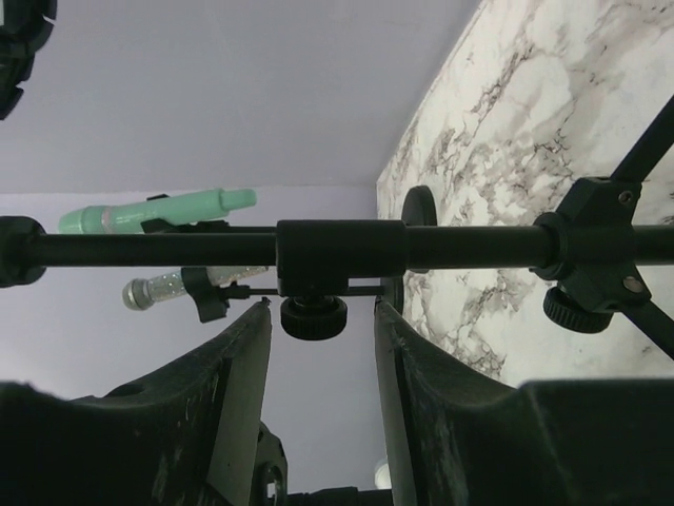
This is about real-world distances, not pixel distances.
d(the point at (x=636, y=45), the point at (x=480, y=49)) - 18 centimetres.
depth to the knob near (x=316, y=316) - 13 centimetres.
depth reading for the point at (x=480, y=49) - 35 centimetres.
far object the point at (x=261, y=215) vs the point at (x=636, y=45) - The point at (x=261, y=215).
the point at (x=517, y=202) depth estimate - 29 centimetres.
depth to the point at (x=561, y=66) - 24 centimetres.
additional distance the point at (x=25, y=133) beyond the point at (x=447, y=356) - 50 centimetres.
